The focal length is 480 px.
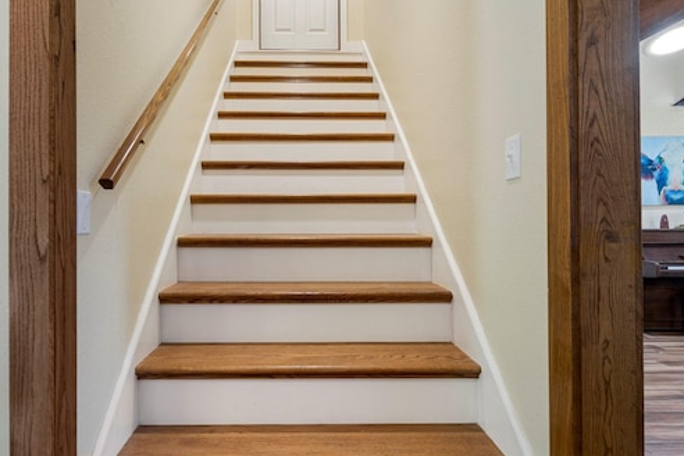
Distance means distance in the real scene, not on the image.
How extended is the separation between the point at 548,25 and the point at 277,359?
1.19 m

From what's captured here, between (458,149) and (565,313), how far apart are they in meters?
0.85

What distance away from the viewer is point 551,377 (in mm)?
1150

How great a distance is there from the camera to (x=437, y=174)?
205 cm

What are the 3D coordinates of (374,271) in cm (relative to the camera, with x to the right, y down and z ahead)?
(13, 18, 203)

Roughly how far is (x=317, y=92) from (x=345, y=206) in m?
1.36

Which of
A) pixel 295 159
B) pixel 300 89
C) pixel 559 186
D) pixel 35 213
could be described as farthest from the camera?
pixel 300 89

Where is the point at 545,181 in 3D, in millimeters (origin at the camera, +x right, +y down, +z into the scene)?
(478, -111, 1175)

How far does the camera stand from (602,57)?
1.06m

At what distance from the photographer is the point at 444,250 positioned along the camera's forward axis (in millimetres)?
1890

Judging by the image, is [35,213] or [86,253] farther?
[86,253]

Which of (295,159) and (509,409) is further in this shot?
(295,159)

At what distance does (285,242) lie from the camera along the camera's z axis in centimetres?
197

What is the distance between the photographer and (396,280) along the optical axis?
6.71ft

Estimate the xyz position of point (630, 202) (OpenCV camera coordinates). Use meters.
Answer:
(0.61, -0.06, 1.08)

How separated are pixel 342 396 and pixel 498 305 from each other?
1.80ft

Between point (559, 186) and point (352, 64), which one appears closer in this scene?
point (559, 186)

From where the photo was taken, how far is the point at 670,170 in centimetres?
494

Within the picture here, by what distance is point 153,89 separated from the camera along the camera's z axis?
169cm

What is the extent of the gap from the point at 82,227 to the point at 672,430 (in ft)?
8.34

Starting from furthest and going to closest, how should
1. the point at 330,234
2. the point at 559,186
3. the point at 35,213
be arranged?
the point at 330,234, the point at 559,186, the point at 35,213

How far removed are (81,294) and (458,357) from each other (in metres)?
1.15

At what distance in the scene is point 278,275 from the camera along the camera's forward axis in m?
1.98
